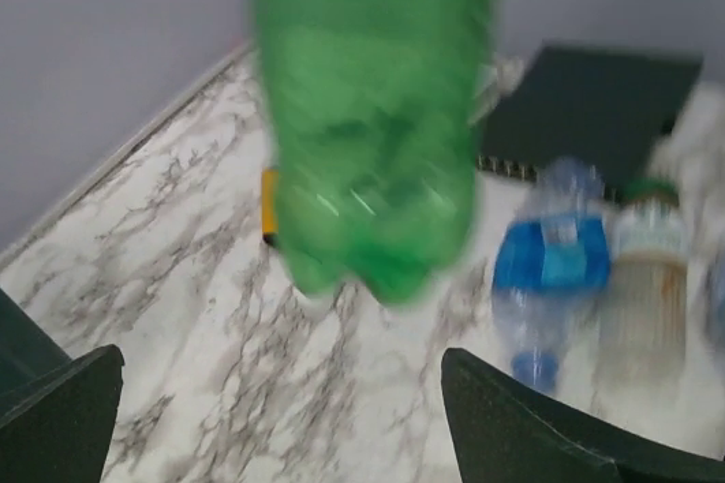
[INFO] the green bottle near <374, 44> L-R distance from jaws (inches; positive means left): -0.9
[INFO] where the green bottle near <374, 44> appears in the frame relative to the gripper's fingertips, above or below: above
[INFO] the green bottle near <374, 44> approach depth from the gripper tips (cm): 3.8
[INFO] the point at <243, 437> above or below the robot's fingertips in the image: below
